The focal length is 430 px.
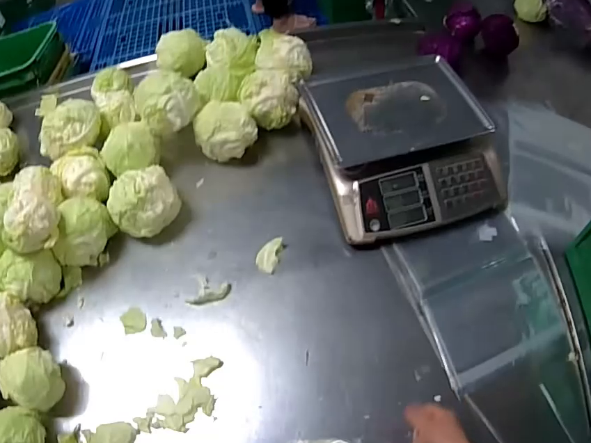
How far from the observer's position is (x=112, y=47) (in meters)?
2.69

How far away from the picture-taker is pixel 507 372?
2.128 feet

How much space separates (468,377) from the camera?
2.116 ft

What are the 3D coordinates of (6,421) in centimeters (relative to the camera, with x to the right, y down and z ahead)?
(-44.1, 32.5, 50.9)

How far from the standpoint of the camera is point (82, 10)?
121.15 inches

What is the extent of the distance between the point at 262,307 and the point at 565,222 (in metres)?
0.66

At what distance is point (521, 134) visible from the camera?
2.950 feet

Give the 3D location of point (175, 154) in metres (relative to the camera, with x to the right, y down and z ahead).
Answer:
(-0.286, -0.164, 0.999)

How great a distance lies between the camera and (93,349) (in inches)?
27.55

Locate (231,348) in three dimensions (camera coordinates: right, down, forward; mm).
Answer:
(-101, 210, 682)

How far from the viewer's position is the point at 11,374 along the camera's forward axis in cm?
55.4

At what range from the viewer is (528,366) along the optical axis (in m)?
0.65

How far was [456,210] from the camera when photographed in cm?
76.6

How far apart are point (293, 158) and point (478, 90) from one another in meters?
0.56

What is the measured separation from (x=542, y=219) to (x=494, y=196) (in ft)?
0.43
